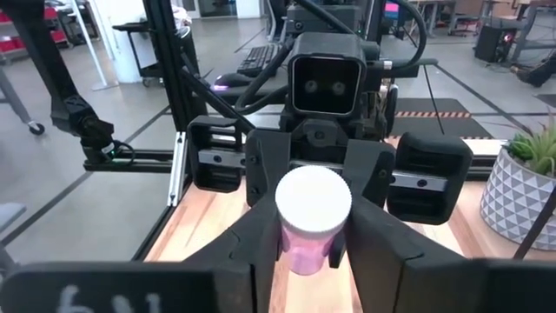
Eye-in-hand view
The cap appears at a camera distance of 0.094 m.
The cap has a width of 0.025 m.
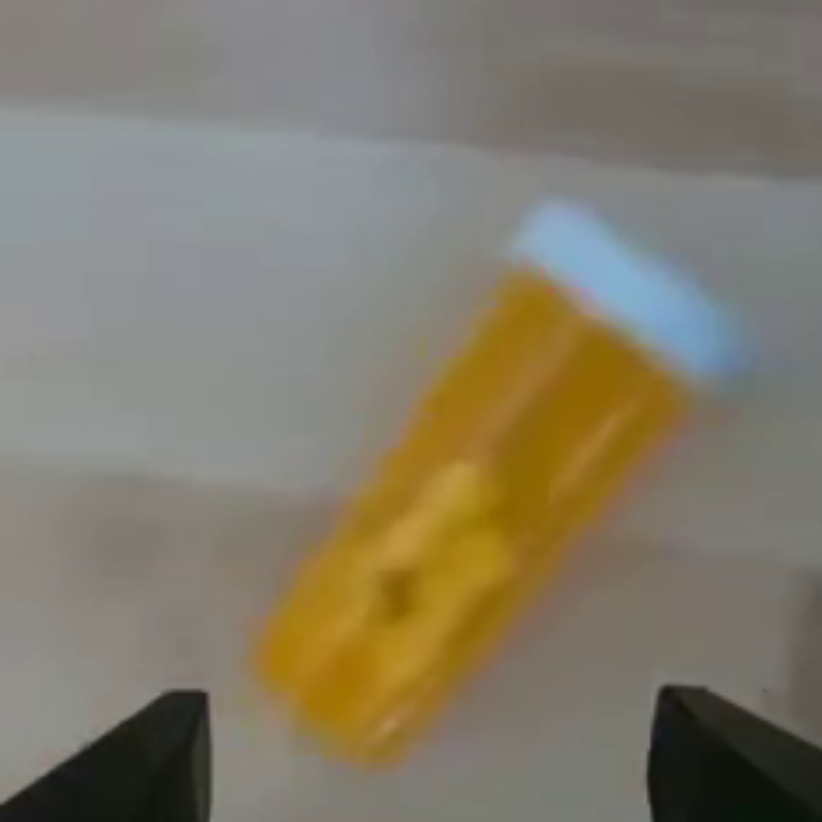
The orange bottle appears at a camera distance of 0.134 m.
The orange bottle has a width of 0.025 m.
